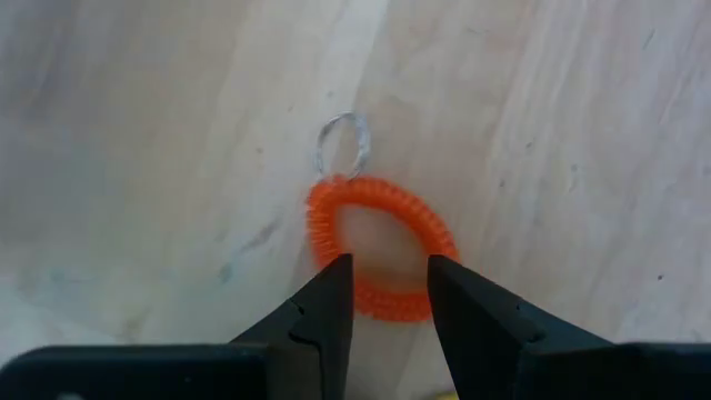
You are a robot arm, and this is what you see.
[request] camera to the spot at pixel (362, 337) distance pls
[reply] Roughly 4.6 in from the viewpoint.
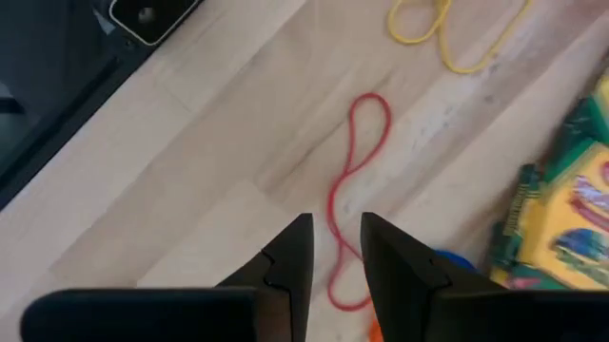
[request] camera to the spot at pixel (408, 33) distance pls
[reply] Roughly 7.6 in from the viewpoint.
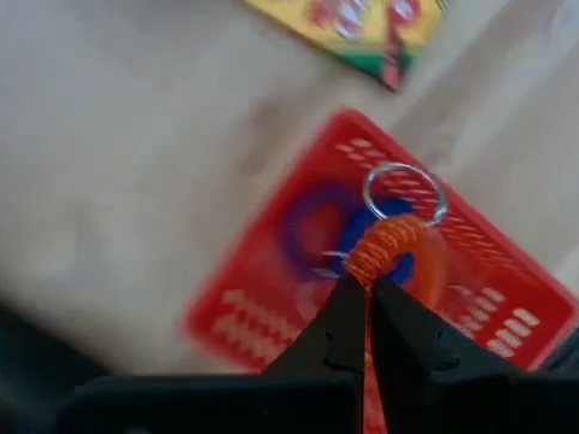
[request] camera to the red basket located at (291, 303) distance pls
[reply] Roughly 8.3 in from the viewpoint.
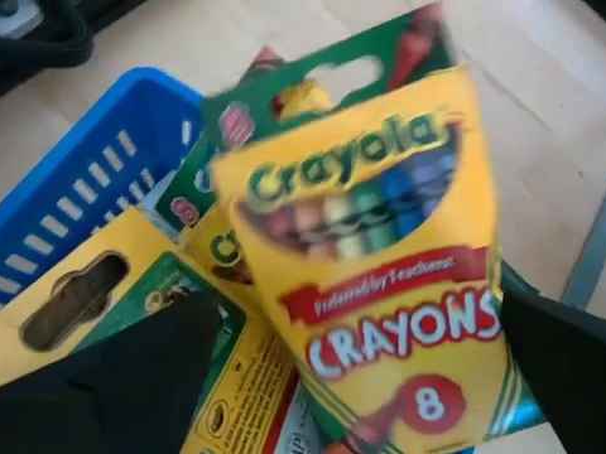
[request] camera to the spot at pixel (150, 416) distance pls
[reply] Roughly 2.9 in from the viewpoint.
